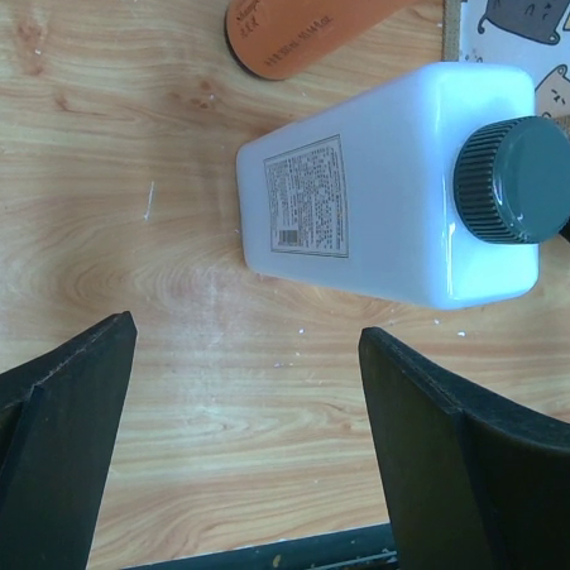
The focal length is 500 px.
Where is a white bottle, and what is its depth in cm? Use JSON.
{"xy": [357, 204], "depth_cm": 17.8}
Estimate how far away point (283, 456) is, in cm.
31.5
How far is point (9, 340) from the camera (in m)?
0.251
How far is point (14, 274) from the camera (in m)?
0.250
